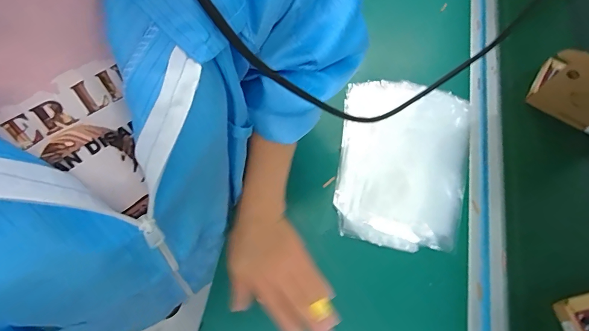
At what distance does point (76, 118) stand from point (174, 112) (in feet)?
0.151

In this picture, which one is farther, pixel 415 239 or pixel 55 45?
pixel 415 239

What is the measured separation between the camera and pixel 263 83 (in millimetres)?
340

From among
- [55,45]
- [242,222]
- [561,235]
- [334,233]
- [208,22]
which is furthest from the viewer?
[561,235]

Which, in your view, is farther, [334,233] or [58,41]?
[334,233]

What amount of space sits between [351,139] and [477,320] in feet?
0.863

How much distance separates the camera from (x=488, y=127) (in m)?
0.543

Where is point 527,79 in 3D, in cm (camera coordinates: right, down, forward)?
(37.8, -14.0, 60.3)

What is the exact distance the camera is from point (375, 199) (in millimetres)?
484

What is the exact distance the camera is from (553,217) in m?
0.533

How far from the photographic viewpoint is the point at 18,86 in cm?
16.0

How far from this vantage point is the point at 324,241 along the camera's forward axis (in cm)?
47.4

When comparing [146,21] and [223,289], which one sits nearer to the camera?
[146,21]

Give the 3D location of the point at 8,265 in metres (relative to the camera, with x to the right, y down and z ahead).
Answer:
(-0.149, 0.052, 0.193)

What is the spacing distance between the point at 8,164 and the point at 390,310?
41.4cm

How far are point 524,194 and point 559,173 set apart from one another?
0.065 metres

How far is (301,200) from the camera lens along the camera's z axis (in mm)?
490

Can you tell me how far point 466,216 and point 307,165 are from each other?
21.5 centimetres

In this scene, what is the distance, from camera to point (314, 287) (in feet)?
1.405

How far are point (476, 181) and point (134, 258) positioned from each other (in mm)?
429

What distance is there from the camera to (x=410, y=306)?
44.6 centimetres

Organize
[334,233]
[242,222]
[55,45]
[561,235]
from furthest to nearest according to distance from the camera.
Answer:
[561,235]
[334,233]
[242,222]
[55,45]

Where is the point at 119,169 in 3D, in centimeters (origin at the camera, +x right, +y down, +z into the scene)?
(-9.5, 0.2, 20.1)
